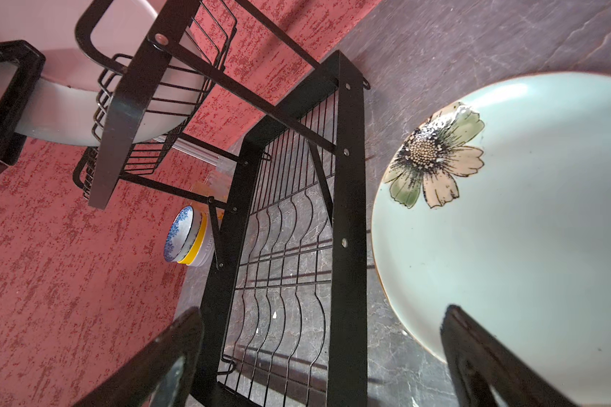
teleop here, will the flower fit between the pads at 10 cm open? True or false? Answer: true
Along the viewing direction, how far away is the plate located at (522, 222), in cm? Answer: 17.4 cm
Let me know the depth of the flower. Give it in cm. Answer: 23.1 cm
